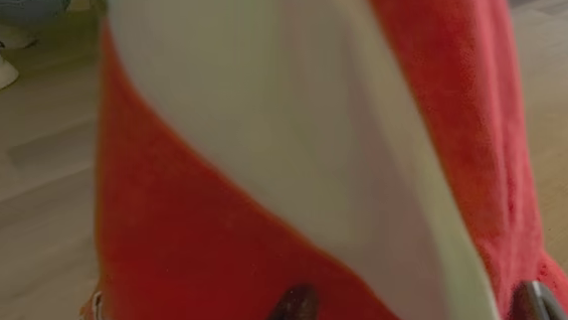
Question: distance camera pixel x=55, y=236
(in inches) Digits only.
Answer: 37.2

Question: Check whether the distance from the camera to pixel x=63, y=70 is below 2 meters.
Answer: Yes

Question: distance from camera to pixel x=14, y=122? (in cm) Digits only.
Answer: 129.1

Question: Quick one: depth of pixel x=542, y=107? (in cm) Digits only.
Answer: 111.0

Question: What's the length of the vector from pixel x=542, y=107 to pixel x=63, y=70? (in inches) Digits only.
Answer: 48.1

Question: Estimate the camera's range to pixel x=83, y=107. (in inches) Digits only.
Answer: 51.6

